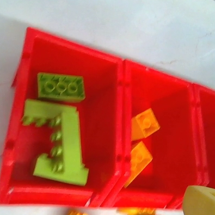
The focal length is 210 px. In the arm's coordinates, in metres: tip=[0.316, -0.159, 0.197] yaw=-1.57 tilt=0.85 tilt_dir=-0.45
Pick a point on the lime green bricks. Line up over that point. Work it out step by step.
Lime green bricks: pixel (60, 86)
Spot straight below the gripper: (19, 190)
Gap right in the picture ~ 0.050 m
Gap up in the picture ~ 0.130 m
Picture right, in the arm's axes = (cos(yaw), sin(yaw)) = (cos(-1.57), sin(-1.57)) = (0.001, -1.000)
Picture up, in the arm's axes = (-sin(yaw), cos(yaw)) = (1.000, 0.001)
Move = gap right * picture right + gap up * picture up = 0.050 * (0.001, -1.000) + 0.130 * (1.000, 0.001) = (0.130, -0.050) m
New position = tip + move = (0.316, -0.159) + (0.130, -0.050) = (0.446, -0.209) m
Distance to move = sqrt(0.130**2 + (-0.050)**2) = 0.139 m
Lined up already (within 0.02 m)? 0.139 >= 0.02, so no
